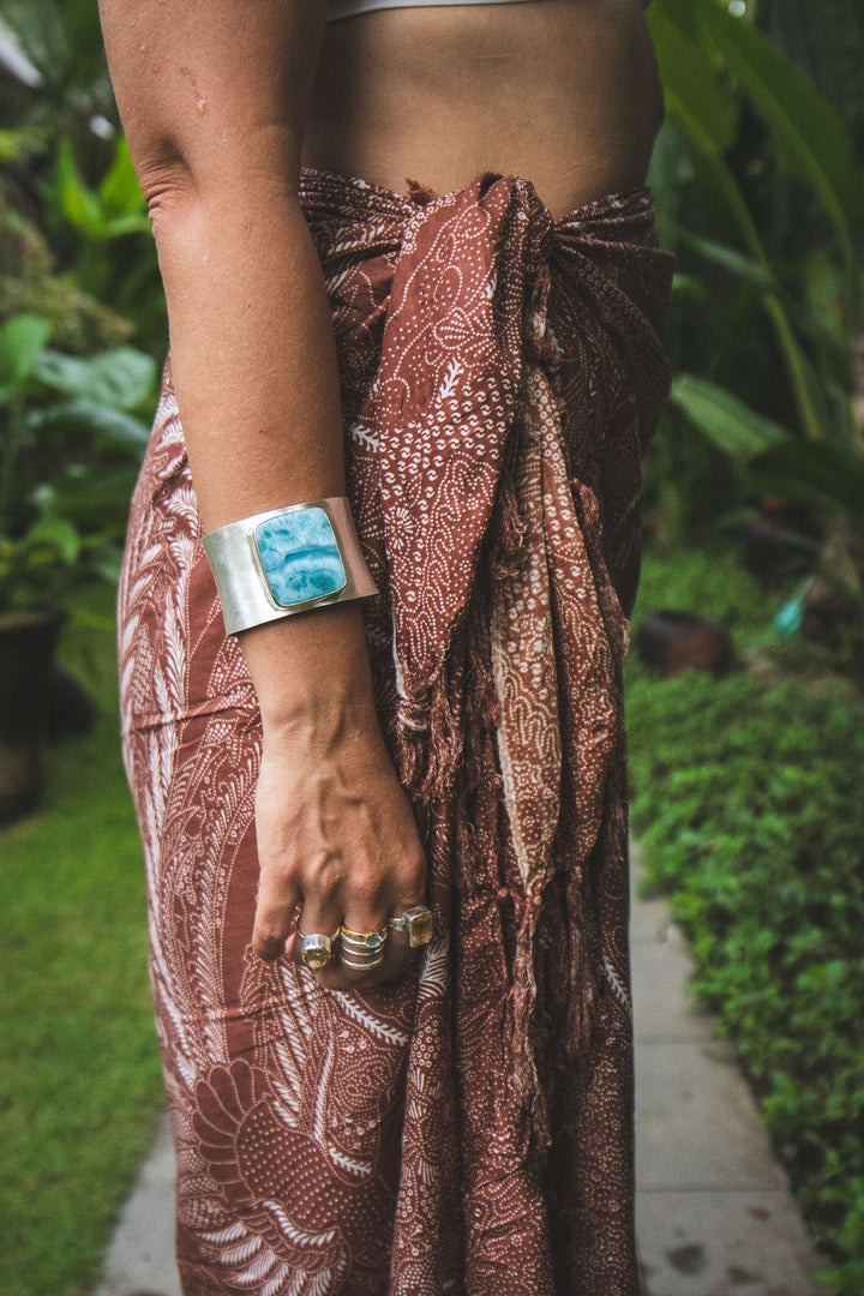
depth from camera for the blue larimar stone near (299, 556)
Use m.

The blue larimar stone near (299, 556) sits about 0.668 m away.

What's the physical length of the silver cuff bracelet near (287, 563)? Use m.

Best guess, 0.066 m.

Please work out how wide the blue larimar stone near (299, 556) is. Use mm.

The blue larimar stone near (299, 556): about 34 mm.

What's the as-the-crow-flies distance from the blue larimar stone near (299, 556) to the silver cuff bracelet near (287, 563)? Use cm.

Roughly 0.6 cm.

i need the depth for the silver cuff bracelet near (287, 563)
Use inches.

The camera is 26.2 in from the silver cuff bracelet near (287, 563).

